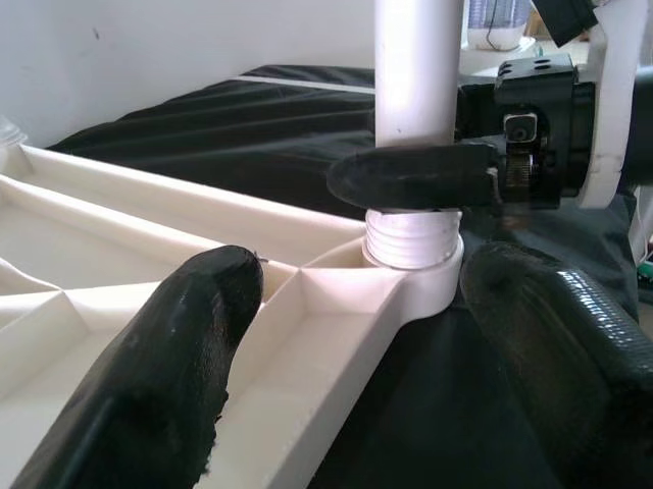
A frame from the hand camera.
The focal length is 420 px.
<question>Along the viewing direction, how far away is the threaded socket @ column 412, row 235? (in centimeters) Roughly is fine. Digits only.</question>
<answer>20</answer>
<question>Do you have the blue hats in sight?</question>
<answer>No.</answer>
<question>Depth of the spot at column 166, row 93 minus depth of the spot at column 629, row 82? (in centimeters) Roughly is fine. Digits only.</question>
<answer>47</answer>
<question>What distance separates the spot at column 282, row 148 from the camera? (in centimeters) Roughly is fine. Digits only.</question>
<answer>42</answer>
